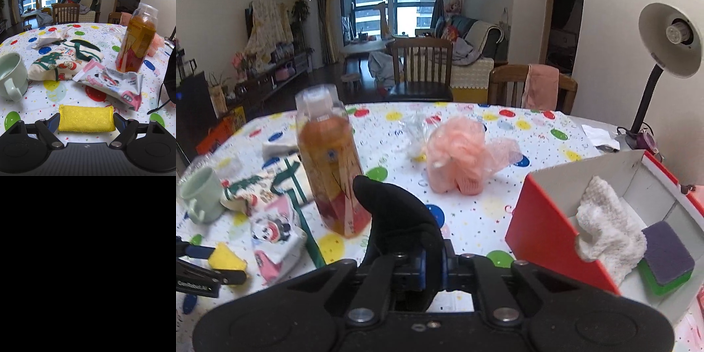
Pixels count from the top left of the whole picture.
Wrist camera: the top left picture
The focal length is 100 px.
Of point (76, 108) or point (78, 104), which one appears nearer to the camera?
point (76, 108)

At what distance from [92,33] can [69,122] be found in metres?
0.39

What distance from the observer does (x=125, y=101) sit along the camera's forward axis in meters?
0.16

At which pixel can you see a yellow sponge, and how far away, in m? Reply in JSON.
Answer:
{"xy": [86, 120], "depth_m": 0.132}

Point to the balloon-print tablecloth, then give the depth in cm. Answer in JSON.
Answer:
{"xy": [60, 94], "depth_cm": 19.4}

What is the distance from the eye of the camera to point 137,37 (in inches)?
6.69

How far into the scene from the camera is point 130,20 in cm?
16.5

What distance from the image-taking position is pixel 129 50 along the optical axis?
0.20 meters

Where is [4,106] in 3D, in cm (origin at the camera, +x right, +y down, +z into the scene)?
(-18.2, 3.9, 16.0)

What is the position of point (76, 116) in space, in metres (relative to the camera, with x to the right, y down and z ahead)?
(-0.016, 0.039, 0.134)

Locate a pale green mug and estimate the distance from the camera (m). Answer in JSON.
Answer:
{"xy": [6, 77], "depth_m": 0.120}

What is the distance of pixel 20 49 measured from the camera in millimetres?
293

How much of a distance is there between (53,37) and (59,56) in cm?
13.3

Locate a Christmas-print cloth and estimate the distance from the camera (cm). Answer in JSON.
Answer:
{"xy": [66, 61], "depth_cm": 19.3}

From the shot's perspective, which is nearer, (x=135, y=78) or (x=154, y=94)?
(x=135, y=78)

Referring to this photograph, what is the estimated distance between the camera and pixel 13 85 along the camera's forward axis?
0.12 meters

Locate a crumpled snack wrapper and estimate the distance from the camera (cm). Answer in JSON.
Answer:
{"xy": [109, 82], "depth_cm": 18.3}

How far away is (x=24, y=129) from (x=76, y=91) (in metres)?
0.14

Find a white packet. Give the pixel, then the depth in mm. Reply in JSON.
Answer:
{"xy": [51, 38], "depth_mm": 280}

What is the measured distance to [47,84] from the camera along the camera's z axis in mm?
207

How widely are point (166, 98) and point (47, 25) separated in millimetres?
2433

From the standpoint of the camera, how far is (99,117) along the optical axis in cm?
13.4

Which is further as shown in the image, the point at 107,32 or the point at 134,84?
the point at 107,32
